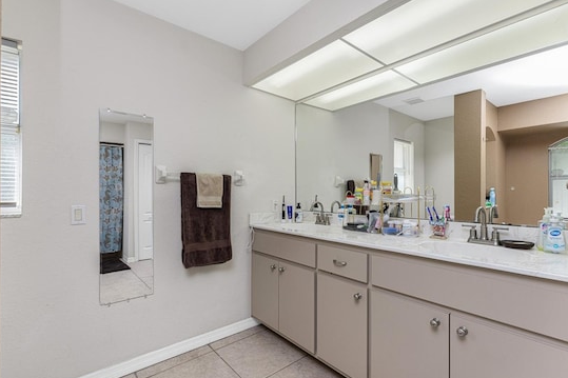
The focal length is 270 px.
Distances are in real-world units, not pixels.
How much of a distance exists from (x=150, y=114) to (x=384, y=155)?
71.6 inches

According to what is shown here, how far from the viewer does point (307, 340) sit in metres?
1.85

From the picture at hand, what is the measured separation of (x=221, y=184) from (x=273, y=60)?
3.51ft

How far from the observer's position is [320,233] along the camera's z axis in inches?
75.5

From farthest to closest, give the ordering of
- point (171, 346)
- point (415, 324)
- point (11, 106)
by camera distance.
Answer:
point (171, 346) → point (11, 106) → point (415, 324)

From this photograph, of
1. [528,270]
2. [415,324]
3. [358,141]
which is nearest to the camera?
[528,270]

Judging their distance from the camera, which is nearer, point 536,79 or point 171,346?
point 536,79

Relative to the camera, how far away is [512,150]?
1550 millimetres

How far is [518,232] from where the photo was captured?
1.44 m

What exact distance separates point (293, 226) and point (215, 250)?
69 centimetres

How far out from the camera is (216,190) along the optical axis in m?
2.12

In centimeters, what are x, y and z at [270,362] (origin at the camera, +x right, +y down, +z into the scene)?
(-10, 123, 189)

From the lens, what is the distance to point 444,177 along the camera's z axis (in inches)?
72.0

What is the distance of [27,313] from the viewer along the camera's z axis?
5.01ft

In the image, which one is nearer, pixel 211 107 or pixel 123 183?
pixel 123 183

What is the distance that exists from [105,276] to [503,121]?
271 cm

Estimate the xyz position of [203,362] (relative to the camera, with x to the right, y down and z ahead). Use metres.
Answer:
(-0.57, 1.24, 1.92)

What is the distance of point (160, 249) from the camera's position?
78.3 inches

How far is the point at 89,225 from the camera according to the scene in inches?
67.7

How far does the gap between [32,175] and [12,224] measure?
28 cm

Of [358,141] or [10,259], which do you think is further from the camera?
[358,141]

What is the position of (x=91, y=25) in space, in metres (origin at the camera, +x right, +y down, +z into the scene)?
(-1.24, -1.05, 1.74)

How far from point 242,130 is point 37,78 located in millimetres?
1355
